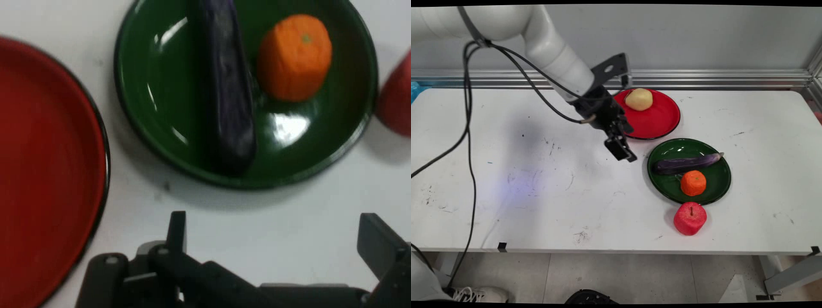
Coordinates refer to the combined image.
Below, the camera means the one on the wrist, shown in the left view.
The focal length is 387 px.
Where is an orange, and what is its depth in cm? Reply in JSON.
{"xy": [295, 57], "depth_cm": 31.1}
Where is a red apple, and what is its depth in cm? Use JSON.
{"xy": [397, 96], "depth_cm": 31.9}
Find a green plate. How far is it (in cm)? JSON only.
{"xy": [154, 96], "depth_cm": 34.3}
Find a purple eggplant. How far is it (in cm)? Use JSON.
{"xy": [227, 90], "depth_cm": 31.3}
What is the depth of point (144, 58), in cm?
34.5
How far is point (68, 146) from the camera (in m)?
0.326
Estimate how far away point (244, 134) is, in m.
0.304
